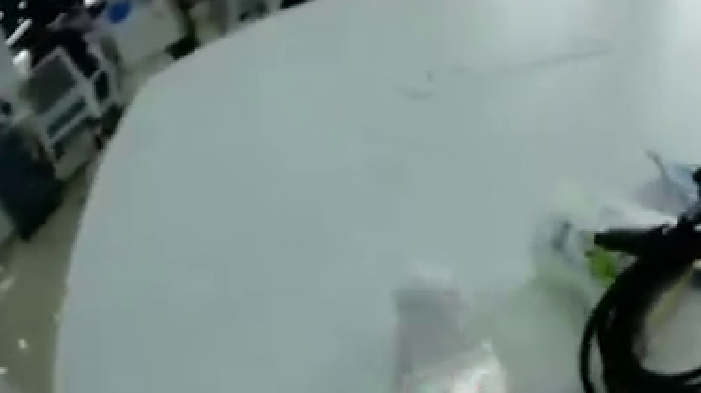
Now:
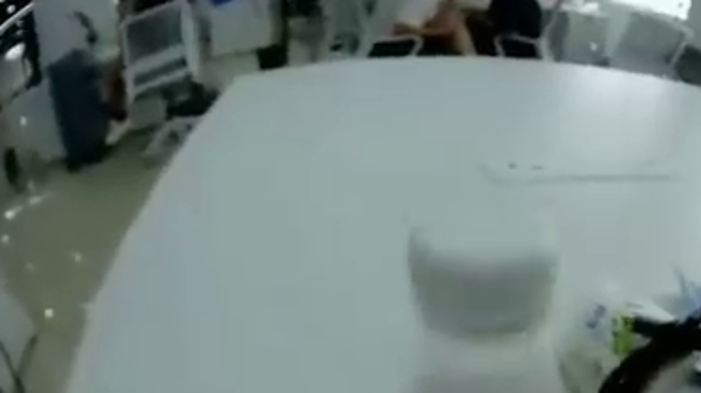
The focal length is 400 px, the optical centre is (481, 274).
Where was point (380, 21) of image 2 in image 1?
out of view
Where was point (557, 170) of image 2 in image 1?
[485, 69]
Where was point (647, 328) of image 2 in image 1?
[629, 241]
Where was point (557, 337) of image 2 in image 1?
[523, 265]
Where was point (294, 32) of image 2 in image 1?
[199, 19]
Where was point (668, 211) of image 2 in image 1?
[622, 86]
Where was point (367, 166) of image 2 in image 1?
[276, 127]
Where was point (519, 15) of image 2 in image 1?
out of view
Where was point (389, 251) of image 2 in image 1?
[313, 215]
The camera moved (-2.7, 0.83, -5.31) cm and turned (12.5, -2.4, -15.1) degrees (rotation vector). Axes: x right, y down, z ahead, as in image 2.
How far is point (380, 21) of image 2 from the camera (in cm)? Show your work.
Same point in image 1: out of view, so can't triangulate
Depth by eye ~ 182.7 cm
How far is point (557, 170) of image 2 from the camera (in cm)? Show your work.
Same point in image 1: (485, 69)
Lens distortion: too large to triangulate
Depth by eye ~ 48.3 cm
